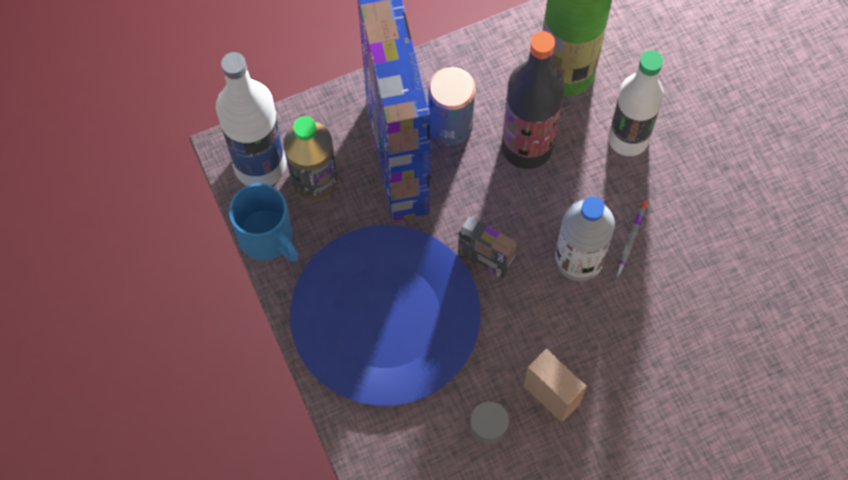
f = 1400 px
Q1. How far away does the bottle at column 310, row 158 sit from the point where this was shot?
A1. about 6.3 feet

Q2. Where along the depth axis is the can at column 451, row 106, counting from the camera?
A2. about 6.4 feet

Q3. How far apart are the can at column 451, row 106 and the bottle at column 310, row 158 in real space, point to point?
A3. about 0.7 feet

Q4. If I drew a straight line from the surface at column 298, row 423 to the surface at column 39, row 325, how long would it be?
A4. about 1.7 feet

